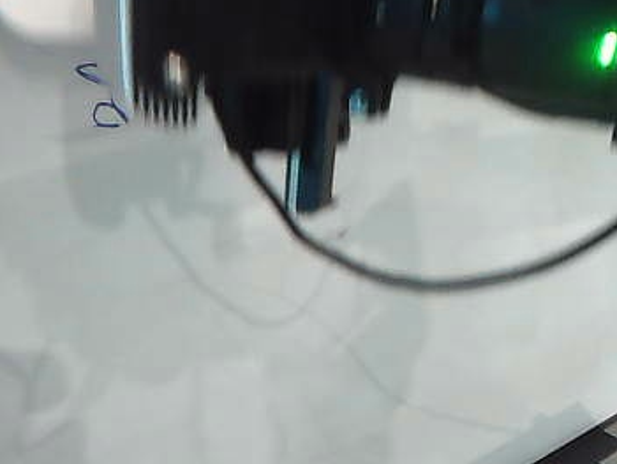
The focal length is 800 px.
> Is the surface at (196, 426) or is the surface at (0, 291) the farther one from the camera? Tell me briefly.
The surface at (196, 426).
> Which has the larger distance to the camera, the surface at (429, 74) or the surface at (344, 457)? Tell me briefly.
It's the surface at (344, 457).
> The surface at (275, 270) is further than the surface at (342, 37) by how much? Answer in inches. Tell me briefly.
Depth difference is 8.9 in.
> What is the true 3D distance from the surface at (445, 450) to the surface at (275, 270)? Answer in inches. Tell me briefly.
12.1 in
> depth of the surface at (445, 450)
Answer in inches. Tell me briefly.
27.6 in.
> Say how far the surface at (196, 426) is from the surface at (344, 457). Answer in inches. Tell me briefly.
approx 6.1 in
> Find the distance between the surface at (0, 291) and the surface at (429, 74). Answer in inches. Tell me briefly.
I get 9.7 in.
